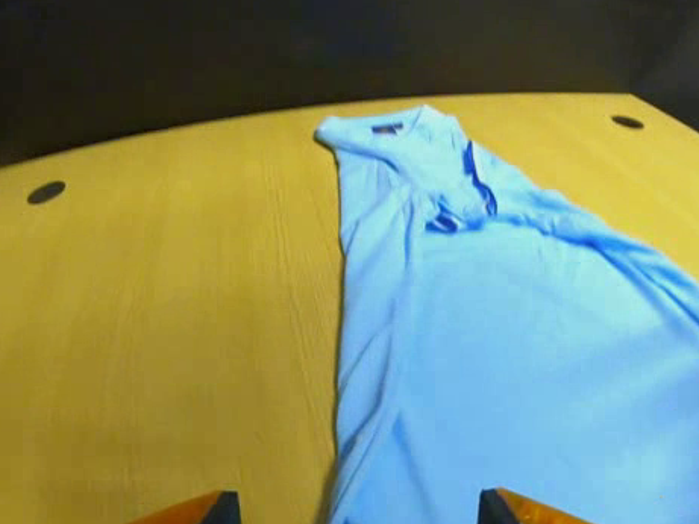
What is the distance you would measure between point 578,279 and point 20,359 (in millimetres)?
442

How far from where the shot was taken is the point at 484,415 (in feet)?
0.858

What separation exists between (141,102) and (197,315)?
39.2 centimetres

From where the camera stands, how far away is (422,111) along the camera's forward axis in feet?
2.033

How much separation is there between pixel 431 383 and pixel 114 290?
26.5cm

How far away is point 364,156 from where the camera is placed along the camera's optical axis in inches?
20.99

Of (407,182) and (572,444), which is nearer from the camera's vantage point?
(572,444)

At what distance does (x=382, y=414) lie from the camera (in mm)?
258

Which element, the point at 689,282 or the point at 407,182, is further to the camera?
the point at 407,182

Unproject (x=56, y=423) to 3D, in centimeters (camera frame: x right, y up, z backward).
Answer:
(-19.2, -11.6, -25.8)

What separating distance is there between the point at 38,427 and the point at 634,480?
37.0 cm

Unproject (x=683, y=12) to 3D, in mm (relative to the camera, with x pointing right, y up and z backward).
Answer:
(576, 510, -593)

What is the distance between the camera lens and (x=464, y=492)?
0.221 metres

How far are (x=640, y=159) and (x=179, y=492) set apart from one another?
659mm

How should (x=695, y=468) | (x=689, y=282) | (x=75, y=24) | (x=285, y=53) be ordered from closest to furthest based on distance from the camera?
(x=695, y=468) < (x=689, y=282) < (x=75, y=24) < (x=285, y=53)

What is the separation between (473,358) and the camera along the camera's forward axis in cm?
29.7

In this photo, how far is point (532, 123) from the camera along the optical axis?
2.069ft

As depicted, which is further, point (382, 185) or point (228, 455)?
point (382, 185)

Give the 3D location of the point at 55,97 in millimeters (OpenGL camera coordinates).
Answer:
(-373, 242, -504)

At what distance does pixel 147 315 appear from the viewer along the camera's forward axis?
1.122 feet

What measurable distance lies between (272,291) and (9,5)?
49.3 cm

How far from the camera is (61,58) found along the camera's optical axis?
0.464 meters

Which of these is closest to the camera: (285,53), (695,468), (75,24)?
(695,468)
